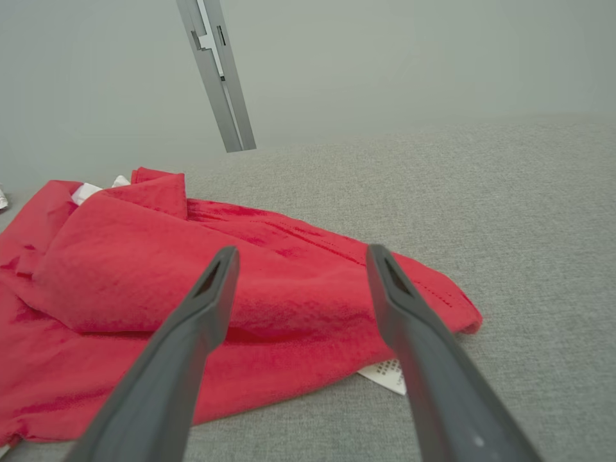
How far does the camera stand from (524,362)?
15.8 cm

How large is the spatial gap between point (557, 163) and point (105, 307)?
0.374 meters

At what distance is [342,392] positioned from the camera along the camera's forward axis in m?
0.160

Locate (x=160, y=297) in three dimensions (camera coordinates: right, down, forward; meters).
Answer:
(-0.081, 0.037, 0.170)

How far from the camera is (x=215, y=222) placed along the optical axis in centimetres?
25.3

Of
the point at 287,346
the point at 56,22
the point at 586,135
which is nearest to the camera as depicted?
the point at 287,346

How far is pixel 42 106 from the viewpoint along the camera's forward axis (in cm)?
68.3

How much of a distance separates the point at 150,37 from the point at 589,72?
88.2 cm

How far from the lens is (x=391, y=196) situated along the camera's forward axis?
0.908 ft

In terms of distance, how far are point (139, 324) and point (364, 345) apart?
0.128m

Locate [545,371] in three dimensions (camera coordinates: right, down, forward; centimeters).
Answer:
(11.3, 6.7, 15.4)

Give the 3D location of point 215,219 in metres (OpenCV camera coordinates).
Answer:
(-0.078, -0.009, 0.265)

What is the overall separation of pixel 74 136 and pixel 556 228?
92.4cm

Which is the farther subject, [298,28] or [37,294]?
[298,28]

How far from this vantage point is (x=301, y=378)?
161mm

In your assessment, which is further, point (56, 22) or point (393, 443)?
point (56, 22)

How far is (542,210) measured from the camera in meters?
0.239

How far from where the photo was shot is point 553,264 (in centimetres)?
19.9

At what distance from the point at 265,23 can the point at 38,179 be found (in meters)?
0.719

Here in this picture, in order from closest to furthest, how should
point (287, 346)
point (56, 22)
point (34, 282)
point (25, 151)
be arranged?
point (287, 346) < point (34, 282) < point (56, 22) < point (25, 151)

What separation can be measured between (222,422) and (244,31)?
26.11 inches

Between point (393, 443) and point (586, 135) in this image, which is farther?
point (586, 135)

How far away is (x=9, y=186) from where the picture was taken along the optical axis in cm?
80.7
